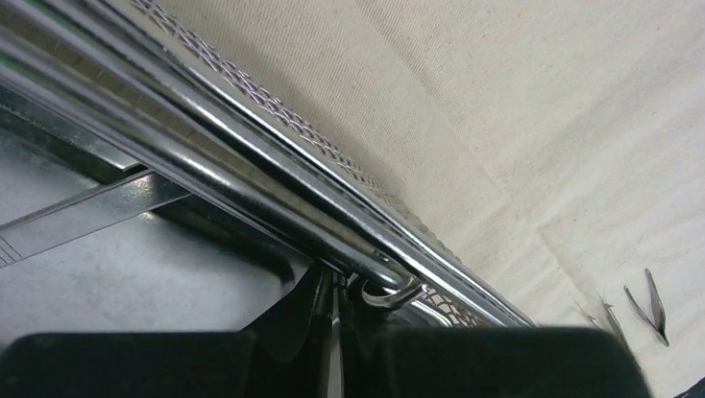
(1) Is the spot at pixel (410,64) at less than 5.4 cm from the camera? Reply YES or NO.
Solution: NO
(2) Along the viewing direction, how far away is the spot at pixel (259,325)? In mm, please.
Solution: I'd estimate 82 mm.
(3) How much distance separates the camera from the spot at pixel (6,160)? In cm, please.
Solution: 10.3 cm from the camera.
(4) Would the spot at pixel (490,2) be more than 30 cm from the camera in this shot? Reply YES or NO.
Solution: NO
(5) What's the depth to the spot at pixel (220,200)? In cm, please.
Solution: I'd estimate 8.3 cm.
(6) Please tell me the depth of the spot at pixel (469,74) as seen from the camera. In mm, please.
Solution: I'd estimate 135 mm.
